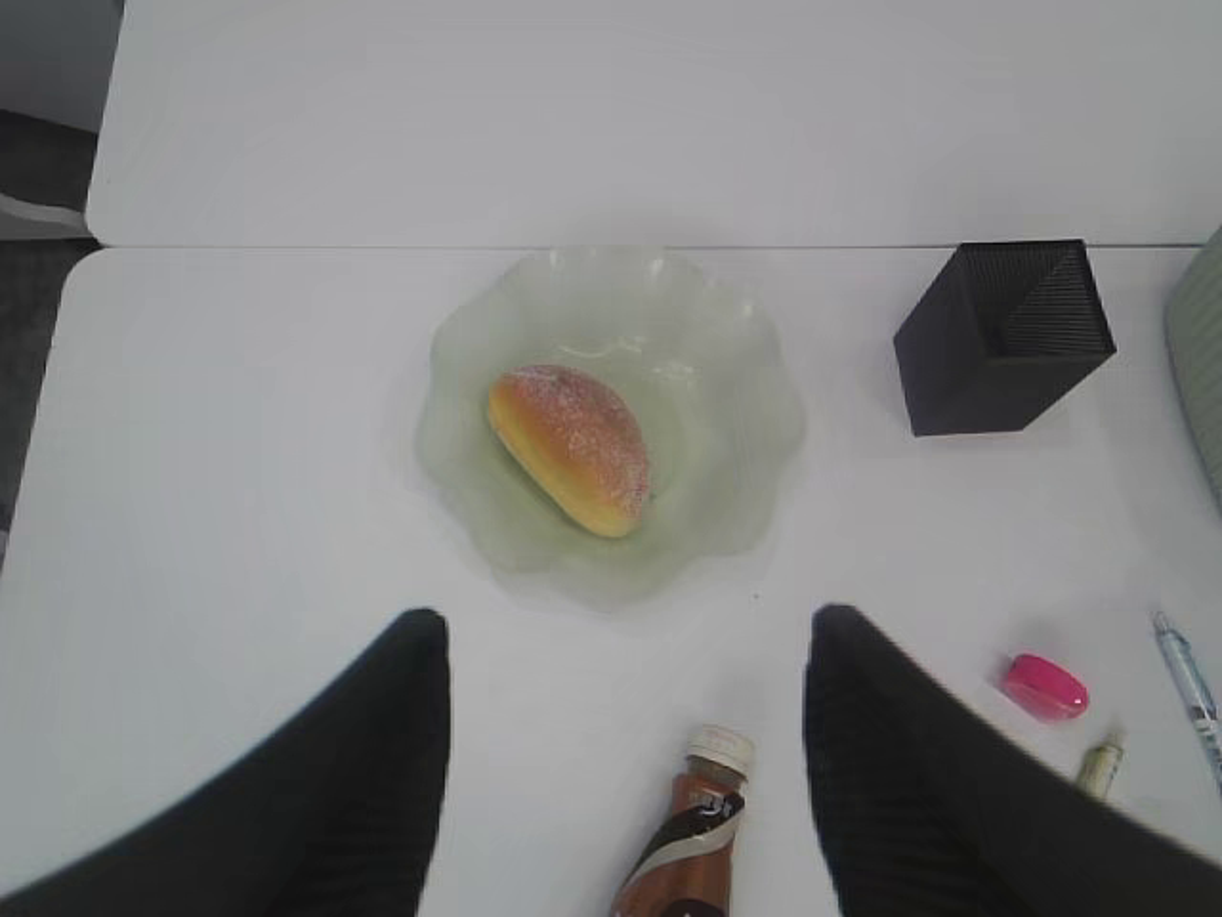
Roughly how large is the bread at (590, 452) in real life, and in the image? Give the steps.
True size ≈ 10.7 cm
Endpoints: (511, 372), (643, 505)
Apparent size = sqrt((643 - 511)^2 + (505 - 372)^2) = 187 px
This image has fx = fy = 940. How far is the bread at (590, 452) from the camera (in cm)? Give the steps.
Depth = focal length * true size / apparent size = 940 * 10.7 / 187 = 53.8 cm
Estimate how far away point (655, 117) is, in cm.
68.3
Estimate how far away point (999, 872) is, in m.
0.066
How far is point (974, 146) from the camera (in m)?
0.686
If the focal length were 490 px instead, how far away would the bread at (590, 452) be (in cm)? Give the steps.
Depth = focal length * true size / apparent size = 490 * 10.7 / 187 = 28.0 cm
